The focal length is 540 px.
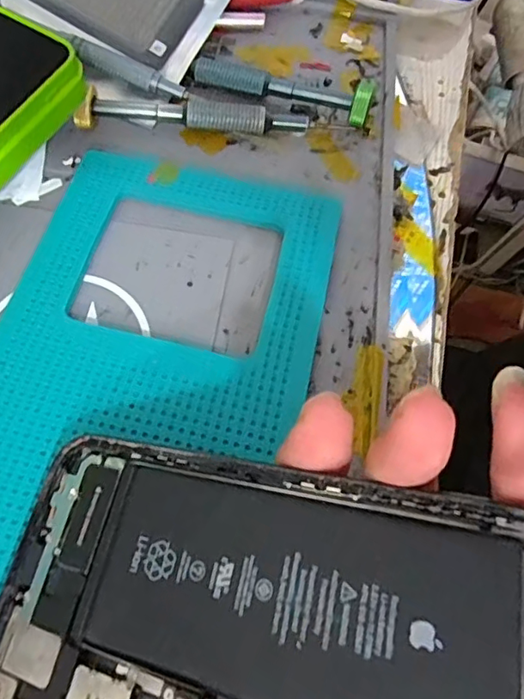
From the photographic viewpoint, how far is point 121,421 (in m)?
0.176

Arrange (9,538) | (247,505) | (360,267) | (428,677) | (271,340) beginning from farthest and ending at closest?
(360,267)
(271,340)
(9,538)
(247,505)
(428,677)

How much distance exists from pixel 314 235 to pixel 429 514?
120 millimetres

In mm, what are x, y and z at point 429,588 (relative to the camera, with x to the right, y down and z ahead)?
(34, 48, 117)

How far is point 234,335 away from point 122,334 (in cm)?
4.0

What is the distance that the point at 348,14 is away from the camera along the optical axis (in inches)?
10.45

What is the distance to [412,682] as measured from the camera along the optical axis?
0.364 ft

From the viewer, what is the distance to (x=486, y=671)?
0.354 ft

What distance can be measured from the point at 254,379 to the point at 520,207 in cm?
41.7

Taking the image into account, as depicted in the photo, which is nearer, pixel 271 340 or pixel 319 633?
pixel 319 633

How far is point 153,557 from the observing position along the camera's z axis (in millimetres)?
140

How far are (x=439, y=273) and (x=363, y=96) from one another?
3.27 inches

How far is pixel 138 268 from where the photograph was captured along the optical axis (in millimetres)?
203

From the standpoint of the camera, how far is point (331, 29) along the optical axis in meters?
0.262

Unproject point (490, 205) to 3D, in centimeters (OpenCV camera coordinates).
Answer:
(21.4, -13.8, 50.8)

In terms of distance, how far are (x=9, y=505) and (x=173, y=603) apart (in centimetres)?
6.4

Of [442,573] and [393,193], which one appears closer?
[442,573]

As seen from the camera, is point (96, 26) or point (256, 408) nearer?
point (256, 408)

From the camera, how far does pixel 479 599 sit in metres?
0.113

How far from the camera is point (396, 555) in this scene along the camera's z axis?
12.2 centimetres

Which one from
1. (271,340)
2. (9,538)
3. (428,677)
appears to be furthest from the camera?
(271,340)

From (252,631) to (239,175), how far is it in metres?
0.168

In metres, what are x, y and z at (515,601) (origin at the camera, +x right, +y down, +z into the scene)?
(0.049, 0.048, 0.111)
